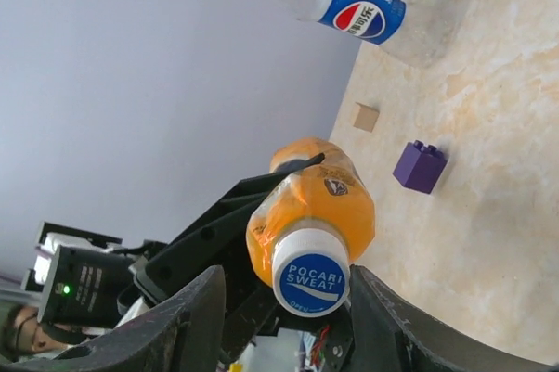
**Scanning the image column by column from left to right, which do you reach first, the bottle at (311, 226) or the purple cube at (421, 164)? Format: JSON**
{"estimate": "the bottle"}

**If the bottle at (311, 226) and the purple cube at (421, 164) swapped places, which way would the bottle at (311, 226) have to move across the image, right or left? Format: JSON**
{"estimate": "right"}

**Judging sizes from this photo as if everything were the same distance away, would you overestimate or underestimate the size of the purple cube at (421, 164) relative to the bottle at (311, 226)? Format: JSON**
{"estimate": "underestimate"}

